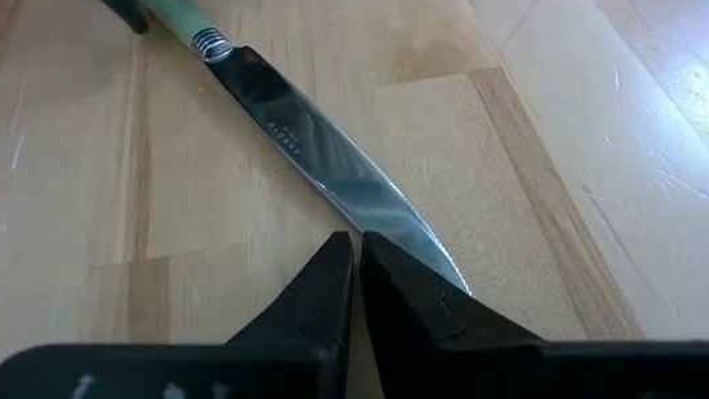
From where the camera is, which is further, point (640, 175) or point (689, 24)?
point (689, 24)

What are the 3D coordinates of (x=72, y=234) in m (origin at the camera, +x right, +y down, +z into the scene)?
(-0.079, 0.010, 0.116)

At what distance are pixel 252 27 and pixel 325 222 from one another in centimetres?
8.4

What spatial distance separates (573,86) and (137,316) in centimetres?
14.3

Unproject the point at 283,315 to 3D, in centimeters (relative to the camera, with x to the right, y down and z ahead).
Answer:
(-1.1, 1.8, 6.6)

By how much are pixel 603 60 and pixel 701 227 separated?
0.197 feet

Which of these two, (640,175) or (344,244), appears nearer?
(344,244)

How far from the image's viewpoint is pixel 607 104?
0.449ft

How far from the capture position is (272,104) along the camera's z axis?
0.13 meters

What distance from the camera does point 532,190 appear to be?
0.12 meters

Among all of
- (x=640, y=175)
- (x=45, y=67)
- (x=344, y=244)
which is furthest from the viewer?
(x=45, y=67)

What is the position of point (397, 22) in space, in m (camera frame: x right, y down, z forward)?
(0.015, -0.064, 0.156)

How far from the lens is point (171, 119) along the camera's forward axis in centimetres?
13.5

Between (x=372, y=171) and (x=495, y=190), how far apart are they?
0.03 metres

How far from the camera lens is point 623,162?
127 mm

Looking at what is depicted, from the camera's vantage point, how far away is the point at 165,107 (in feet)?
0.45

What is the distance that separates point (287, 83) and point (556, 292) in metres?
0.09

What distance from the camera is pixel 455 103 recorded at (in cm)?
13.8

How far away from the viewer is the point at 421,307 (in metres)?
0.07

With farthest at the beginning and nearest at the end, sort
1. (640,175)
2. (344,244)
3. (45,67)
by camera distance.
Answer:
(45,67)
(640,175)
(344,244)

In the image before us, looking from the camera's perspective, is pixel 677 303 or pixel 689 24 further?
pixel 689 24

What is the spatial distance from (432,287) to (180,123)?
0.10m

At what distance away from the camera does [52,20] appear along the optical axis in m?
0.16
